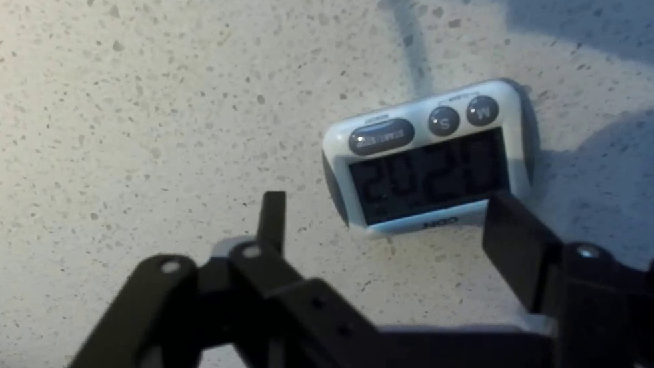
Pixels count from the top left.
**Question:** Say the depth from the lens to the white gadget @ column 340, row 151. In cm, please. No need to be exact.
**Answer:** roughly 21 cm

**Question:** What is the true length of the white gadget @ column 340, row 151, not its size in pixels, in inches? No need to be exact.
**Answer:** roughly 3 in

